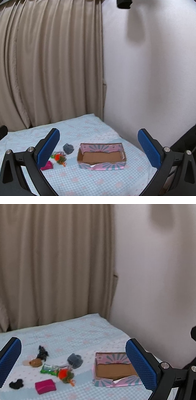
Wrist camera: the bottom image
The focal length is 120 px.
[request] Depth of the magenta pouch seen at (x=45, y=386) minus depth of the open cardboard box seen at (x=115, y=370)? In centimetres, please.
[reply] Close to -19.8 cm.
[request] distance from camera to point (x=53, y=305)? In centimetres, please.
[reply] Point (x=53, y=305) sits about 111.4 cm away.
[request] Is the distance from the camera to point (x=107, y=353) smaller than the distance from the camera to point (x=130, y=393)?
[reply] No
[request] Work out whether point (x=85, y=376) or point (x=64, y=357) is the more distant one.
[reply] The farther one is point (x=64, y=357).
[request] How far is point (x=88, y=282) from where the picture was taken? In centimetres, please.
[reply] 121.1 cm or so.
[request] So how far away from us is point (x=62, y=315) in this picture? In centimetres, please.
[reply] I'd say 119.3 cm.
